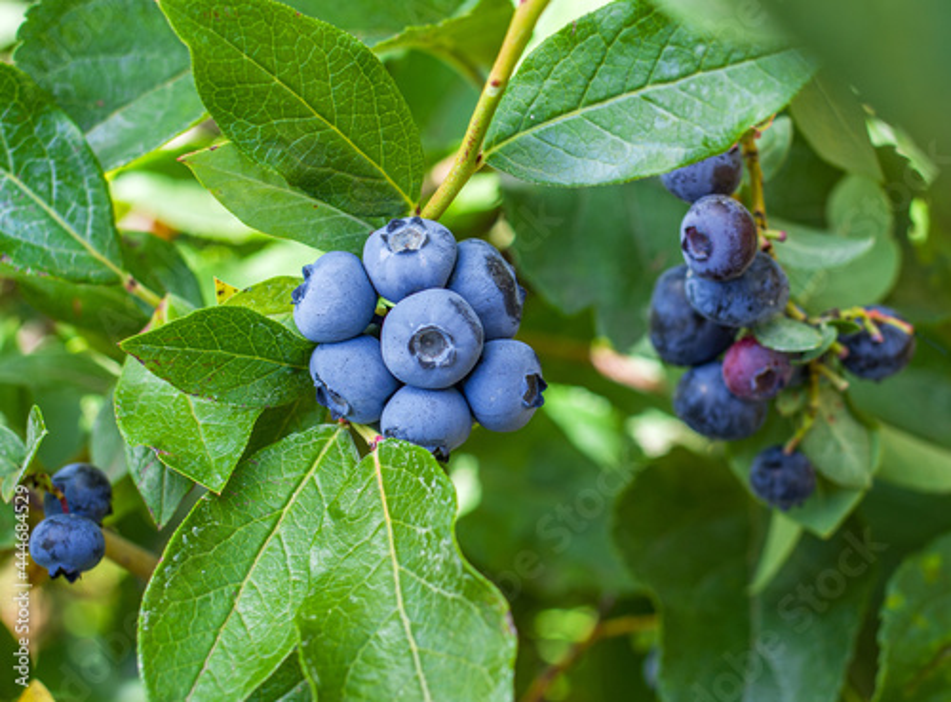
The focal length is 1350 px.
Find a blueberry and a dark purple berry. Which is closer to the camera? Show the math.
Blueberry: at (432, 339), depth ≈ 18.7 cm
Dark purple berry: at (683, 324), depth ≈ 24.5 cm
Compare the depths: 18.7 < 24.5
Closer: blueberry
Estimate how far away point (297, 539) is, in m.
0.201
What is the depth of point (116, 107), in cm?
26.0
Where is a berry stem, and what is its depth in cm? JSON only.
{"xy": [756, 185], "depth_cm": 23.9}
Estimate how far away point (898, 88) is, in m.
0.107
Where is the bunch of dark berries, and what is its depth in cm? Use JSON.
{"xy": [727, 318], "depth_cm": 23.0}
